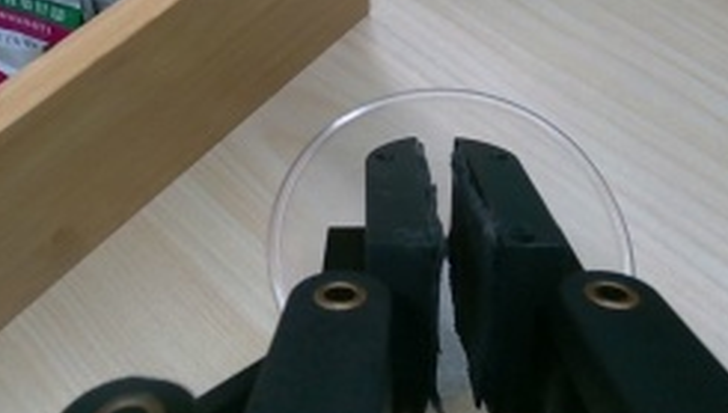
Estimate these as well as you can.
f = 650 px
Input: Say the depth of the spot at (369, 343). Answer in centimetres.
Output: 6.5 centimetres
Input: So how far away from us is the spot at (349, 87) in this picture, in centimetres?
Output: 25.1 centimetres
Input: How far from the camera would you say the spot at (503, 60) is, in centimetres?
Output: 25.5 centimetres
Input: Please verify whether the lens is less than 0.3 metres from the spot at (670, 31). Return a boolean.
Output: true
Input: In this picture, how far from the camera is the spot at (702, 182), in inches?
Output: 9.1 inches
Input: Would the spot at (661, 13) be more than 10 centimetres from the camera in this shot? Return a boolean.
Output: true
